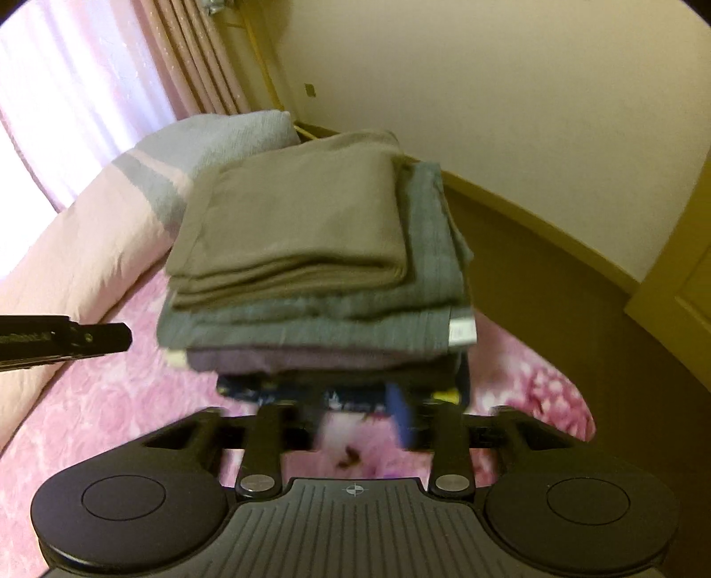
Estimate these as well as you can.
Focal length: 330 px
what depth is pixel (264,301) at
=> I'd estimate 27.0 cm.
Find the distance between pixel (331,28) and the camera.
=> Roughly 108.7 cm.
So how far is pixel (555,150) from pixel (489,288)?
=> ~54.1 cm
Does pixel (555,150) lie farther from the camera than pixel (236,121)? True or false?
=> True
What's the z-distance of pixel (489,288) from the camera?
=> It's 106.4 cm away.
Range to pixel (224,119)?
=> Maybe 76.9 cm.
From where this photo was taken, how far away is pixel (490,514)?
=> Depth: 4.7 cm.
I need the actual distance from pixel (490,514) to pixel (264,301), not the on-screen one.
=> Looks like 24.8 cm.
